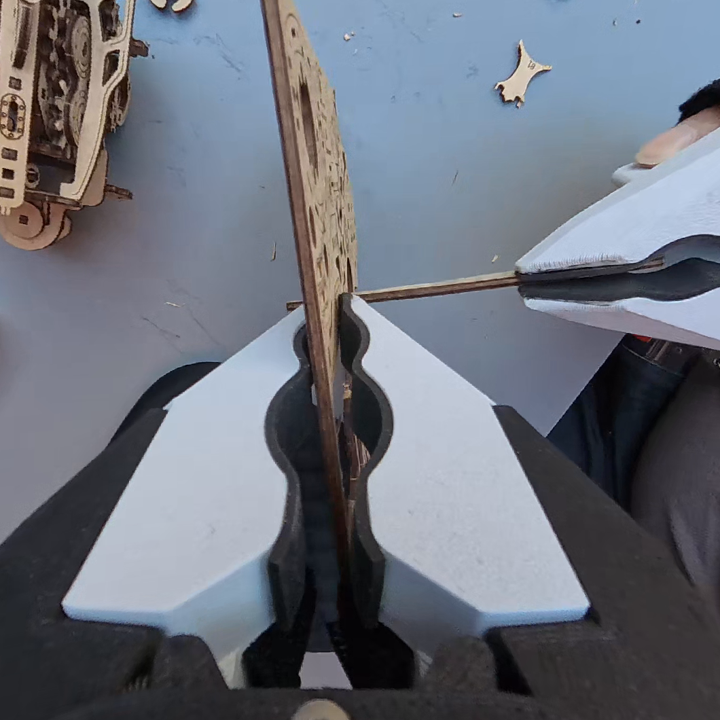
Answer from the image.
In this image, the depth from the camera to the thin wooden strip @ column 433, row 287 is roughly 0.18m.
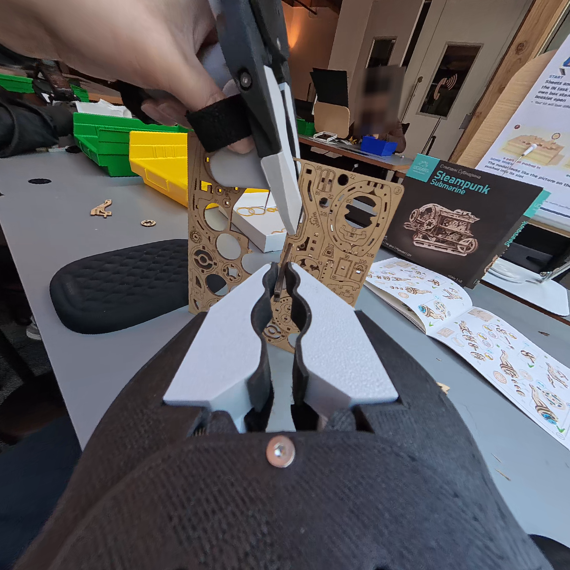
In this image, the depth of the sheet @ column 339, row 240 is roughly 0.18m.
